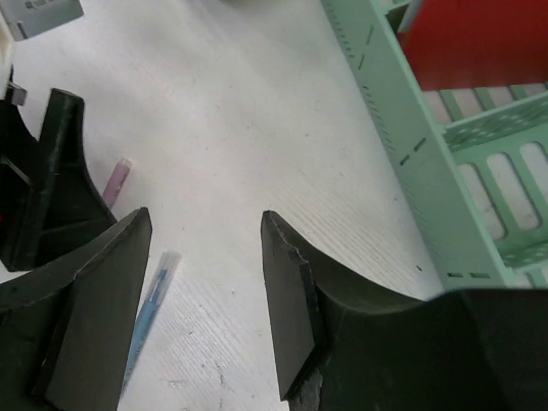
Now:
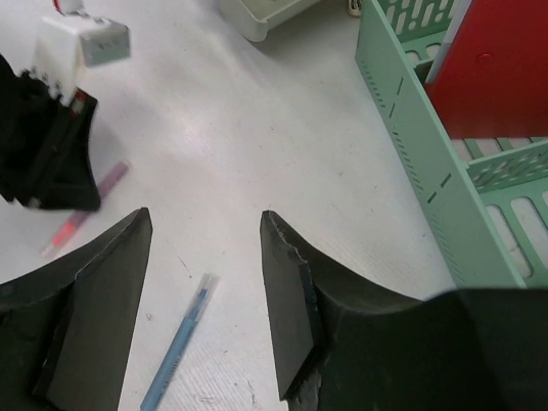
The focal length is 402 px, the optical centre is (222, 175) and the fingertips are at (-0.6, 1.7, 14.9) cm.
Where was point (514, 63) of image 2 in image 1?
[503, 8]
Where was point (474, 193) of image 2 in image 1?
[451, 162]
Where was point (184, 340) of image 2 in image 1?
[147, 324]
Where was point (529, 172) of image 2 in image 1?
[508, 126]
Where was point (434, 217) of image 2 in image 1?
[406, 180]
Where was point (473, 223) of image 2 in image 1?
[449, 192]
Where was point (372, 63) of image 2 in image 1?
[339, 7]
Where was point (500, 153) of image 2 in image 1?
[480, 114]
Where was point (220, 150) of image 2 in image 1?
[173, 114]
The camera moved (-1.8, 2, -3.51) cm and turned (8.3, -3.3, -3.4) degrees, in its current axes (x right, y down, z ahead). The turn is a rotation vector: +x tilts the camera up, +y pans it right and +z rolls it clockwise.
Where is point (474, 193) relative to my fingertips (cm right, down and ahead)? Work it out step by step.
In image 1: (451, 162)
Lens distortion: small
Without the rotation = (451, 162) rotated by (-8.3, 3.3, 3.4) degrees = (484, 236)
Disparity in y = 236 - 193 = 43 px
Pixels from centre = 236 - 175 = 61 px
Depth = (focal length · move down - pixels from centre · move ahead) / disparity = (402 · 2 - 61 · (-3.51)) / 43 = (804 - (-214.11)) / 43 = 1018.11 / 43 = 23.7 cm
Right of the camera ≈ 15.1 cm
Down from the camera ≈ 1.1 cm
From the fingertips = (right, down, depth) - fingertips = (15.1, 1.1, 23.7) - (-0.6, 1.7, 14.9) = (15.7, -0.6, 8.8) cm
Would closing now pinch that exact spot? no
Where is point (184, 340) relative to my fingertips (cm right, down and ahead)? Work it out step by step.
In image 1: (147, 324)
Lens distortion: small
Without the rotation = (147, 324) rotated by (-8.3, 3.3, 3.4) degrees = (156, 388)
Disparity in y = 388 - 340 = 48 px
Pixels from centre = 388 - 175 = 213 px
Depth = (focal length · move down - pixels from centre · move ahead) / disparity = (402 · 2 - 213 · (-3.51)) / 48 = (804 - (-747.63)) / 48 = 1551.63 / 48 = 32.3 cm
Right of the camera = (x - centre x) · depth / focal length = (184 - 222) · 32.3 / 402 = -3.1 cm
Down from the camera = (y - centre y) · depth / focal length = (340 - 175) · 32.3 / 402 = 13.3 cm
From the fingertips = (right, down, depth) - fingertips = (-3.1, 13.3, 32.3) - (-0.6, 1.7, 14.9) = (-2.5, 11.6, 17.4) cm
Would closing now pinch that exact spot? no
